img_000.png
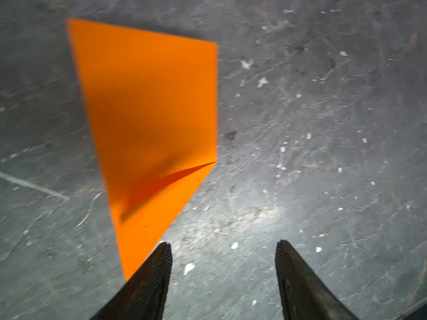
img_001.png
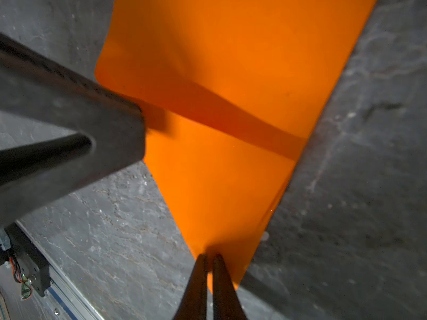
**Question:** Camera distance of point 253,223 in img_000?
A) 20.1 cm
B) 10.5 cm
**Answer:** A

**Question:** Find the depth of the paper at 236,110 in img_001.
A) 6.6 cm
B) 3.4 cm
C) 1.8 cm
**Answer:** A

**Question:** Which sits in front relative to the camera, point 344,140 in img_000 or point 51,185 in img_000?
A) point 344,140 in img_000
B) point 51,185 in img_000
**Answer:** B

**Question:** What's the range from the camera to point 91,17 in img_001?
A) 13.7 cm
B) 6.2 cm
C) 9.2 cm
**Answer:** C

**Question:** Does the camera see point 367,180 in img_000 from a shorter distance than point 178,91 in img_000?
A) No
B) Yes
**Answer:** A

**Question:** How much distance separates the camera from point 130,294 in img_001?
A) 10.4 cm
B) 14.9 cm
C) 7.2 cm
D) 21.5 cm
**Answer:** B

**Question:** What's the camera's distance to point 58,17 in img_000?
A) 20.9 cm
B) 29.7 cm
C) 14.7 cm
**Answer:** C

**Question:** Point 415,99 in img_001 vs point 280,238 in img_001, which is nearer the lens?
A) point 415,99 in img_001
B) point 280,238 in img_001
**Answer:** A

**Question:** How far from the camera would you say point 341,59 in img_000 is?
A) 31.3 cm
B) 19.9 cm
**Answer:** B

